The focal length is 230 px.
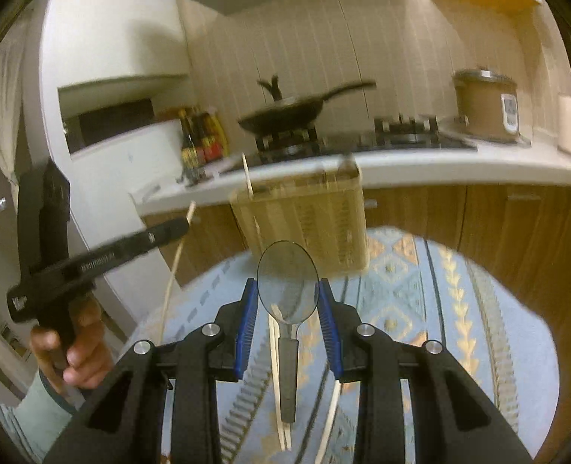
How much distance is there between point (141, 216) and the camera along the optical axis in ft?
2.342

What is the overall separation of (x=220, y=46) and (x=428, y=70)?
38.42 inches

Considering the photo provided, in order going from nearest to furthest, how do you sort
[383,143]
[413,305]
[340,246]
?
1. [413,305]
2. [340,246]
3. [383,143]

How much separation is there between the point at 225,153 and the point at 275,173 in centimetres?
69.7

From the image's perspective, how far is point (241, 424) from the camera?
0.571 ft

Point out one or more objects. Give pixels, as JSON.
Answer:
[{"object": "spoon", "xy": [288, 299]}]

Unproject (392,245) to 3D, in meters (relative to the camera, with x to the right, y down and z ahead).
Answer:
(0.178, 0.023, 0.357)

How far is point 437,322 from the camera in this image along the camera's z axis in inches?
8.40

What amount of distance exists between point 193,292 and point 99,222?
463mm

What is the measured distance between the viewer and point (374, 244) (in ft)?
1.229

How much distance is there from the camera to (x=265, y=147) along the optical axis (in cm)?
80.9

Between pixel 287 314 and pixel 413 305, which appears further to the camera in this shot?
pixel 413 305

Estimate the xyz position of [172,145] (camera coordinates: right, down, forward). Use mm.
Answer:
(-489, -373, 866)

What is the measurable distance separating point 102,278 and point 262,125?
71.3 centimetres

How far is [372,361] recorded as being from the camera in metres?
0.062

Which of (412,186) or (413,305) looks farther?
(412,186)

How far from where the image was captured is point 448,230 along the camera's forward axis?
466 millimetres

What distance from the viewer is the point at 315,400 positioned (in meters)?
0.185
